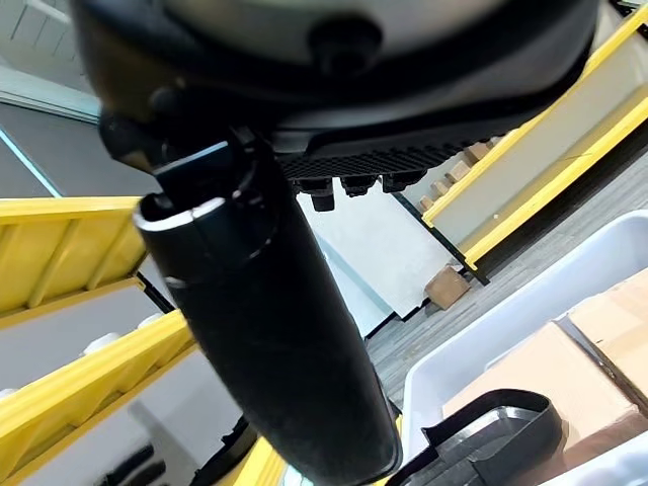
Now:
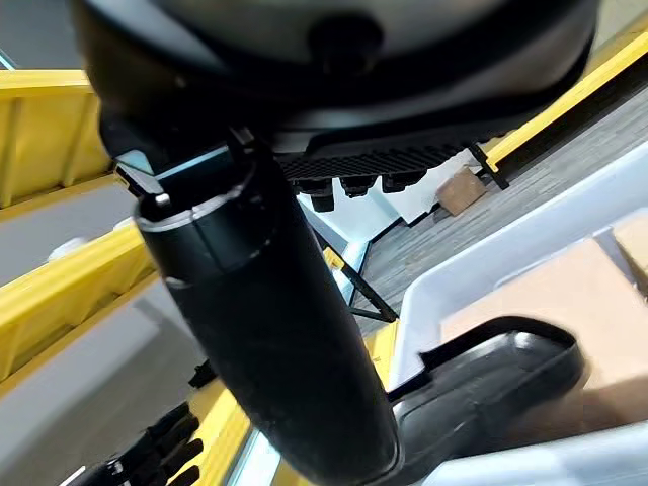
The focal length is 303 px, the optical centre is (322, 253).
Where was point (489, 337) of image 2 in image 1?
[484, 412]
